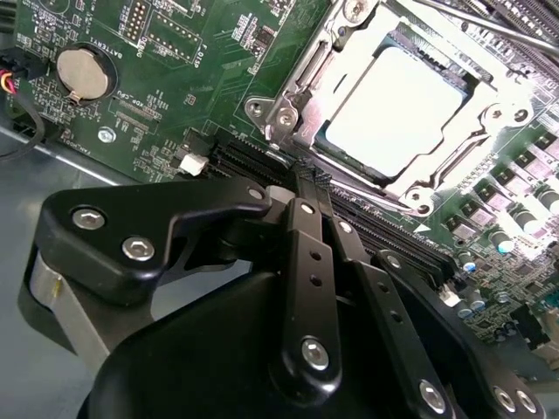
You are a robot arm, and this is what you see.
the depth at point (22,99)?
Looking through the camera, point (22,99) is about 132 mm away.
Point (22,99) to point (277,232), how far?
The distance separating point (22,99) and point (277,232) is roughly 113 mm.
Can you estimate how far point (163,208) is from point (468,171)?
Measured point to point, point (468,171) and point (163,208) are 134 mm apart.
